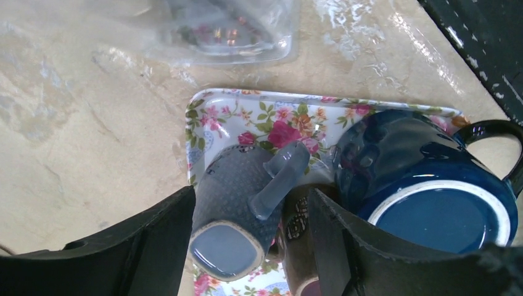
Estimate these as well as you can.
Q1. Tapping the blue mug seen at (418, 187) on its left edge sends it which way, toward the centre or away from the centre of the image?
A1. Away from the centre.

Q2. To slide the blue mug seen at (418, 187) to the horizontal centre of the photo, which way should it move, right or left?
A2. Left.

